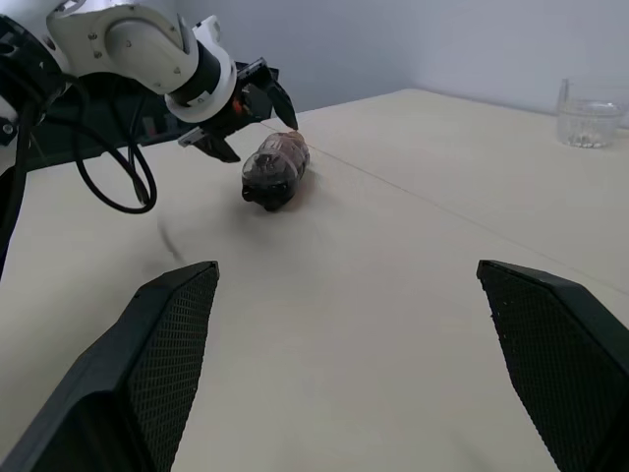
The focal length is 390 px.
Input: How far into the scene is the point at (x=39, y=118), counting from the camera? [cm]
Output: The camera is 23.5cm from the point at (x=39, y=118).
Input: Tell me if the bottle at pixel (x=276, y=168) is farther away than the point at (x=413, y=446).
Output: Yes.
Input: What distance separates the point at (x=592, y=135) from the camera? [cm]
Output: The depth is 52.5cm.
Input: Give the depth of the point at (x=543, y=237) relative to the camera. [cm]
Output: It's roughly 34.5cm from the lens.
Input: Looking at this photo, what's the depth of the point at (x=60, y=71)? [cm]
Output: It's roughly 24.4cm from the lens.
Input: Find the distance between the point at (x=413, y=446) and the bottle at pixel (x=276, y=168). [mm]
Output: Close to 302mm.
